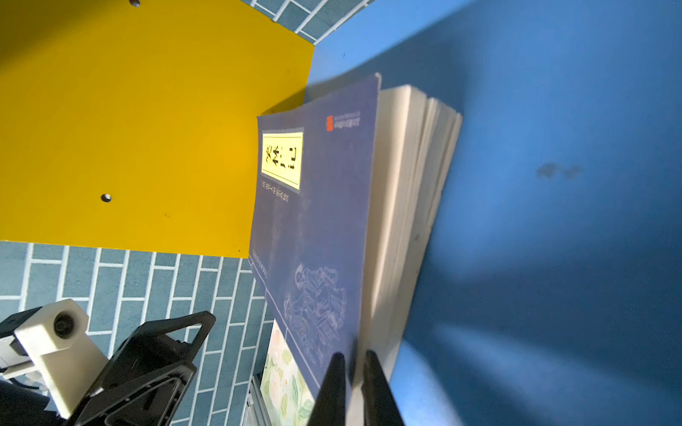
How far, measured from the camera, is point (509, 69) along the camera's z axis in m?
0.087

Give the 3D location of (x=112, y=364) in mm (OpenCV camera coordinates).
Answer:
(-202, 126, 231)

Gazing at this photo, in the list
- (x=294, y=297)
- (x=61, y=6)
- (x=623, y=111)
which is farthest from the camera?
(x=61, y=6)

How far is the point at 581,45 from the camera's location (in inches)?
2.80

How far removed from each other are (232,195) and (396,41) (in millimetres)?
174

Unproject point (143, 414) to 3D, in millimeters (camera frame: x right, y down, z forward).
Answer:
(-160, 152, 208)

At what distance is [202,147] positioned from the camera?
21.5 cm

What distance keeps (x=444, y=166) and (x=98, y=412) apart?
27.4 centimetres

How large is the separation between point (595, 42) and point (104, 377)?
0.353 metres

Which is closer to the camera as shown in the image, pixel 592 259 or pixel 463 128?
pixel 592 259

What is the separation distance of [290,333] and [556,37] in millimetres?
166

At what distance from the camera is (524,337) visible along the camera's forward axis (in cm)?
7.2

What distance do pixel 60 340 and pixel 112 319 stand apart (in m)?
0.373

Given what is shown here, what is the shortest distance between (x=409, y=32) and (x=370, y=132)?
85mm

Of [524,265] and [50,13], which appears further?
[50,13]

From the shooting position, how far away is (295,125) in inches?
6.11

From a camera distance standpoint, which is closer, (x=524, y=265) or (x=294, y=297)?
(x=524, y=265)

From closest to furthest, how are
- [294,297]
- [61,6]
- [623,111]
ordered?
1. [623,111]
2. [294,297]
3. [61,6]

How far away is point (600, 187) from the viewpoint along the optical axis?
0.063 meters

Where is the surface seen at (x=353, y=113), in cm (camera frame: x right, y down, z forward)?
(0.5, -3.4, 9.4)

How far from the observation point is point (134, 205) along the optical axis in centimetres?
20.1

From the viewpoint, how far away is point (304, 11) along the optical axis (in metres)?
0.436

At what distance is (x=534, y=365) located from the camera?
0.227ft
